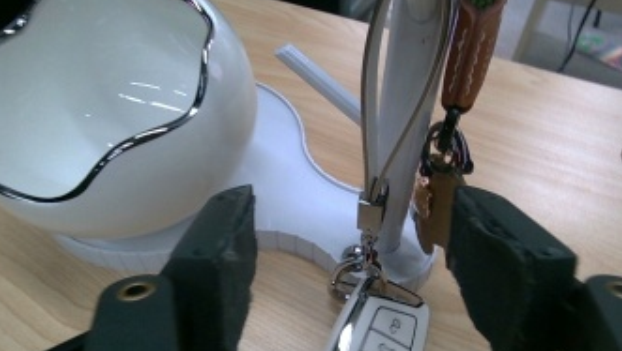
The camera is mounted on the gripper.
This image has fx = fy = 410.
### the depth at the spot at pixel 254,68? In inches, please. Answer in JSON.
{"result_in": 13.8}

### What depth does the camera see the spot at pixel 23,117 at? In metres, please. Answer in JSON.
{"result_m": 0.219}

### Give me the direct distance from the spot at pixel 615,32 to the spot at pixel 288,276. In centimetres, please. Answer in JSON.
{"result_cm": 214.1}

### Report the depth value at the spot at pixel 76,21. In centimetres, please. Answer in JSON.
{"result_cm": 21.9}

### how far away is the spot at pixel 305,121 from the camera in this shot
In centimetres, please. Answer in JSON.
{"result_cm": 29.7}

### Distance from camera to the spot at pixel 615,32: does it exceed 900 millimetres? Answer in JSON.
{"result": true}

